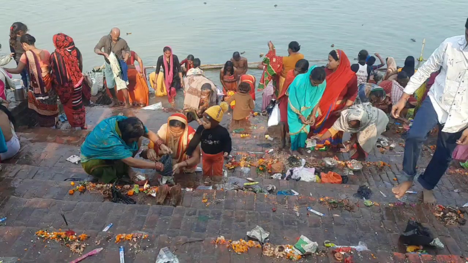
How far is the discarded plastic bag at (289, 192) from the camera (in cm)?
496.1
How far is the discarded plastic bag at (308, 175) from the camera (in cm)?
560.5
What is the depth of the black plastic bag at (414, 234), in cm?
368.9
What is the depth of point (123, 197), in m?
4.430
